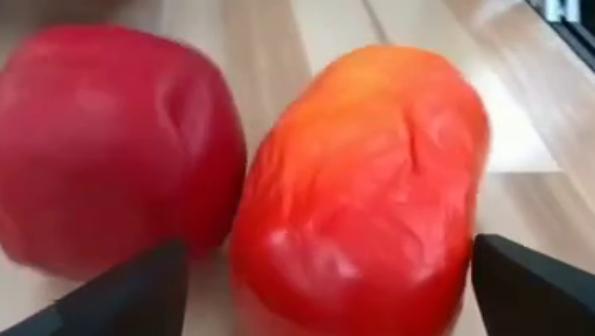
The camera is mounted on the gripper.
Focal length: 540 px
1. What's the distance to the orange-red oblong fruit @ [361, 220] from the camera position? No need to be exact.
10 cm
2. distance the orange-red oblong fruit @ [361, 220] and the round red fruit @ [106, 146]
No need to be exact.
6 cm
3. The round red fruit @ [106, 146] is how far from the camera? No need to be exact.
11 cm
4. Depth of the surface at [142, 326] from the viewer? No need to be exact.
8 cm
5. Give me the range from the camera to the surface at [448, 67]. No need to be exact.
15 cm
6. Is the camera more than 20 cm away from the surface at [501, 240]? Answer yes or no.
no
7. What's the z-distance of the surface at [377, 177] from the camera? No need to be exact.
11 cm
